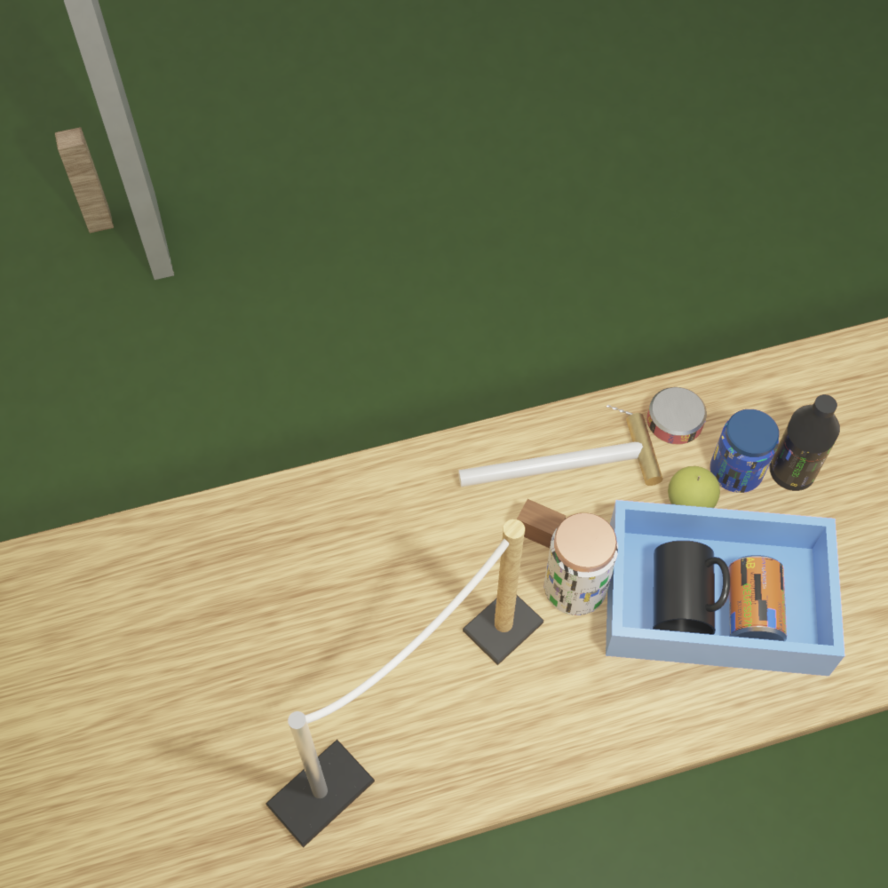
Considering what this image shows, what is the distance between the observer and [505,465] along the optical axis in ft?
5.890

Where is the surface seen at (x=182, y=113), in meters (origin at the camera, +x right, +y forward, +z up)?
(-0.702, 3.319, 0.888)

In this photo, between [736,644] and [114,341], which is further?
[114,341]

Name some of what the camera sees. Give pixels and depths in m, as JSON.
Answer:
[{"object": "bottle", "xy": [805, 444], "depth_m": 1.696}, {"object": "jar", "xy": [580, 564], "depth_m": 1.576}]

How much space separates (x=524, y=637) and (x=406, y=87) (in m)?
2.107

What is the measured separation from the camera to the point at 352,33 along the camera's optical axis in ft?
11.405

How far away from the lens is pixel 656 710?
163.6 centimetres

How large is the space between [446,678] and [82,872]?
516 millimetres

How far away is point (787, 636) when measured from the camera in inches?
66.38

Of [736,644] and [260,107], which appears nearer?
[736,644]

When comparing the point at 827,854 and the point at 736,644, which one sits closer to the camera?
the point at 736,644

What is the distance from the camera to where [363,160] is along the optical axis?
10.609 feet

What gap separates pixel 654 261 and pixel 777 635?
5.269ft

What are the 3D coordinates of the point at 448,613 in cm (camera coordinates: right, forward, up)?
(0.6, 145.4, -19.9)

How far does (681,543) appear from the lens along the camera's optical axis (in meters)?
1.667

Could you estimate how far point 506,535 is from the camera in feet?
4.691

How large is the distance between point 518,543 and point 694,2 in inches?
102.05

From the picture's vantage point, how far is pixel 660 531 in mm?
1751
